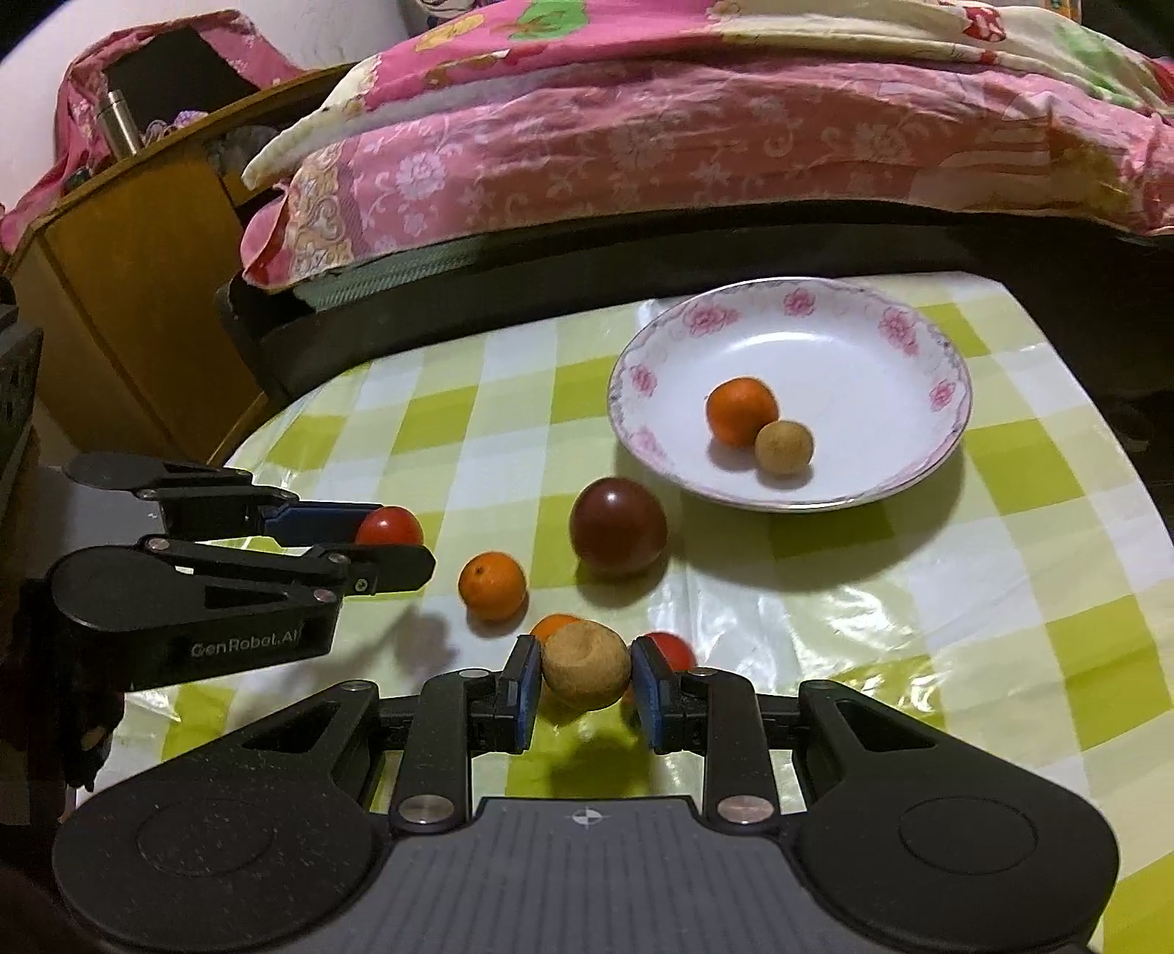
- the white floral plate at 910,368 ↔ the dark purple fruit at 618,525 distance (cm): 18.4
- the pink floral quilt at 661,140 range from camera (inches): 11.7
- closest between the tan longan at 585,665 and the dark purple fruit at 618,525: tan longan
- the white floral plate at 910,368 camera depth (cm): 25.0
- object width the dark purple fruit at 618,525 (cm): 4.2
